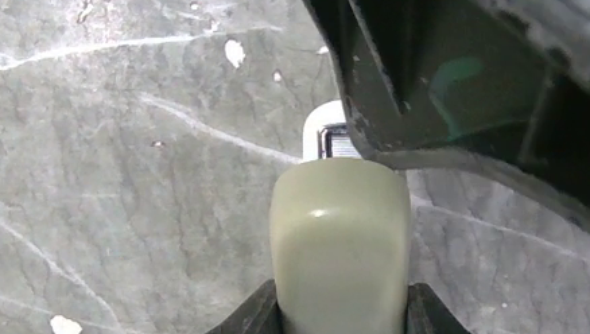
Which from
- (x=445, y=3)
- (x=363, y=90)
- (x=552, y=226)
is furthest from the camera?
(x=552, y=226)

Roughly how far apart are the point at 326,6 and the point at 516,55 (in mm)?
48

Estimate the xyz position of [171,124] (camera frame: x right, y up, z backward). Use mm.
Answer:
(-39, 13, -196)

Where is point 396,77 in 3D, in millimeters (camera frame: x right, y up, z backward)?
(17, 14, -95)

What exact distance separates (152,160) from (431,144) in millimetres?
123

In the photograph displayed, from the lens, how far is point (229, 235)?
0.646 ft

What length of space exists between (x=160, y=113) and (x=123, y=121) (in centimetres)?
1.2

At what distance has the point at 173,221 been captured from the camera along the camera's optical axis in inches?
7.78

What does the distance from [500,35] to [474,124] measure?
0.016 metres

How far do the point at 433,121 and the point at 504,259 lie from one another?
119mm

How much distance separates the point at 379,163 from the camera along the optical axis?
124 mm

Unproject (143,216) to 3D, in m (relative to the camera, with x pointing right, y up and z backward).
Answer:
(-0.049, -0.017, -0.198)

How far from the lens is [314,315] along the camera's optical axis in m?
0.120

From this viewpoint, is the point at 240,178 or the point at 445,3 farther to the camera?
the point at 240,178

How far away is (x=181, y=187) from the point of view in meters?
0.197

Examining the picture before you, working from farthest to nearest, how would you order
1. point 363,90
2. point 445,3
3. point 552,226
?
1. point 552,226
2. point 363,90
3. point 445,3

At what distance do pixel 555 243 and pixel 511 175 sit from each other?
0.495 ft

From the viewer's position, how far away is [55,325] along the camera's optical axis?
0.201 metres

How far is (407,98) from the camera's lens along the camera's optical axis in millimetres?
98

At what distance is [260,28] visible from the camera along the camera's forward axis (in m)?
0.194

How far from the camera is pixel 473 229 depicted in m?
0.193

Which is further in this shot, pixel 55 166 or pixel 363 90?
pixel 55 166
